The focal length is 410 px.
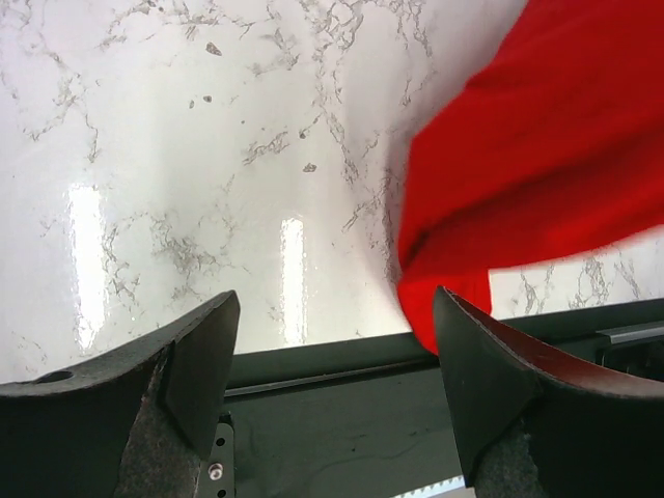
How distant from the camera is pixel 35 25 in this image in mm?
237

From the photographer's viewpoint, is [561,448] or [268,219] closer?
[561,448]

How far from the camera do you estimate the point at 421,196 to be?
0.31 m

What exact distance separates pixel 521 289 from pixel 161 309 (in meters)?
0.34

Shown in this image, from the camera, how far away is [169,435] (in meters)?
0.09

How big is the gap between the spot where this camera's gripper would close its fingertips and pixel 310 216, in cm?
17.2

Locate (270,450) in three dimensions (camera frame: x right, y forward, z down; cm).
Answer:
(-5.3, 31.5, 15.6)

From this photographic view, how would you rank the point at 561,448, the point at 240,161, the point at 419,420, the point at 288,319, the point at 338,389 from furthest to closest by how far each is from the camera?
the point at 419,420, the point at 338,389, the point at 288,319, the point at 240,161, the point at 561,448

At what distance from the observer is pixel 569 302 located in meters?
0.44

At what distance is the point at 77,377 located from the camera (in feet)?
0.24

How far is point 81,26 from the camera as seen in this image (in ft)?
0.81

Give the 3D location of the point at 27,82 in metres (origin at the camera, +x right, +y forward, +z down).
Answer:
(-0.183, 0.237, -0.099)

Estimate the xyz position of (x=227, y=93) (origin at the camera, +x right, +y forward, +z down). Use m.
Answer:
(-0.077, 0.282, -0.109)

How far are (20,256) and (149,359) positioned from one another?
0.728 feet

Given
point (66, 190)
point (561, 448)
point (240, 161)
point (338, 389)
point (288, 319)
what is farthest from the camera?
point (338, 389)

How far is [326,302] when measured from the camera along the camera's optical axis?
32.7cm

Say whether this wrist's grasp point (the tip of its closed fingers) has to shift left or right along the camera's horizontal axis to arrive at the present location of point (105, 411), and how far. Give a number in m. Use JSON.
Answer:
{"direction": "left", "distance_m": 0.036}

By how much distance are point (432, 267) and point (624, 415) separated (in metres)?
0.27

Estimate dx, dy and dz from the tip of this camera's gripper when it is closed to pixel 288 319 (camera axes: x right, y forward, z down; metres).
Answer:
(-0.036, 0.167, 0.035)

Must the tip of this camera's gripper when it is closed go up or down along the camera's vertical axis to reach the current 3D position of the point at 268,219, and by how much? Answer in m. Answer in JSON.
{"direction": "up", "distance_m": 0.042}

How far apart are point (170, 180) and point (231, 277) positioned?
0.261ft

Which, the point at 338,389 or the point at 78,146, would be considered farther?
the point at 338,389

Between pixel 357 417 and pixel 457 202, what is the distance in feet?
0.65

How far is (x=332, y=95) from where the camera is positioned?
31.2 cm

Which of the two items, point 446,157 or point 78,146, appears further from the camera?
point 446,157

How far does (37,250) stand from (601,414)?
29.4 centimetres

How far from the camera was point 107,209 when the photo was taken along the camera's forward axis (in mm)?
260
